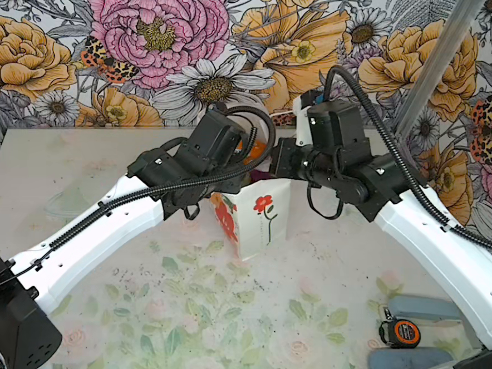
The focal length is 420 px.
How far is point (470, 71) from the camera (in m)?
1.00
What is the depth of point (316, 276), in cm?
94.9
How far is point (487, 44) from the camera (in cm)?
93.8
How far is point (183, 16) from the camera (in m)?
1.00
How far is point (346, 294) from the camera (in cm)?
92.8
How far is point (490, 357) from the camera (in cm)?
43.2
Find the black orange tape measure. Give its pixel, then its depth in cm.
(401, 333), 83.4 cm
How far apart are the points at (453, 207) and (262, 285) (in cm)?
53.7
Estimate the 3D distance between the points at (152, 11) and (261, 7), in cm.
25.3
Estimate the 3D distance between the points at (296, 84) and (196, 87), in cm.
27.6
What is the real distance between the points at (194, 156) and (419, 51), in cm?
83.6
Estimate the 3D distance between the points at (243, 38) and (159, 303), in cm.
65.9
